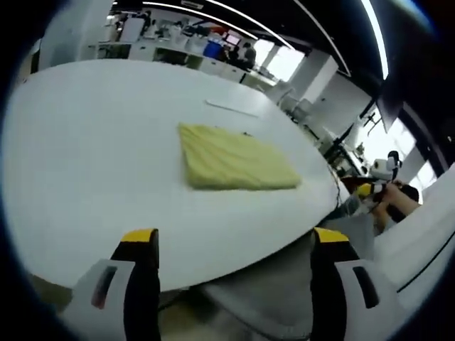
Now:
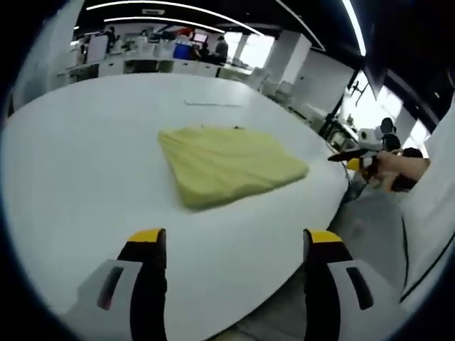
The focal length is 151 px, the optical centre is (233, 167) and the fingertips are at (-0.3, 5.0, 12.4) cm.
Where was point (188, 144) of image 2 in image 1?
[203, 139]
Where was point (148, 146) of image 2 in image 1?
[169, 134]
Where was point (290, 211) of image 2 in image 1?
[275, 211]
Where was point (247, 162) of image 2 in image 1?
[248, 164]
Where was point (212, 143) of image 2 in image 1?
[222, 143]
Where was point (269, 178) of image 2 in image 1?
[265, 181]
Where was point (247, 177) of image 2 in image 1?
[246, 177]
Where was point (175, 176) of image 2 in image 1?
[187, 162]
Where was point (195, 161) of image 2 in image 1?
[206, 154]
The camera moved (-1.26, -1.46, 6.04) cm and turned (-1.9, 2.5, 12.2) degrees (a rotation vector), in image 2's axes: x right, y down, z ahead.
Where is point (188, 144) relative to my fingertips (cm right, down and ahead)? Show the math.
Same point in image 1: (203, 139)
Lens distortion: small
Without the rotation = (203, 139) rotated by (1.9, -2.5, -12.2) degrees = (190, 141)
Shift in y = 141 − 144 = -3 px, too small to triangulate
Depth ≈ 31.7 cm
Right of the camera ≈ -9.8 cm
Down from the camera ≈ -4.9 cm
From the fingertips = (right, down, depth) − fingertips = (-9.8, -4.9, 31.7) − (-0.3, 5.0, 12.4) = (-9.5, -9.9, 19.3) cm
Is that point where the fingertips would close? no
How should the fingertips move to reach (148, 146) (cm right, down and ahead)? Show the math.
Same point in image 1: (169, 134)
Lens distortion: too large to triangulate
Depth ≈ 28.7 cm
Right of the camera ≈ -18.3 cm
Down from the camera ≈ -4.4 cm
From the fingertips = (right, down, depth) − fingertips = (-18.3, -4.4, 28.7) − (-0.3, 5.0, 12.4) = (-18.0, -9.4, 16.3) cm
Is that point where the fingertips would close? no
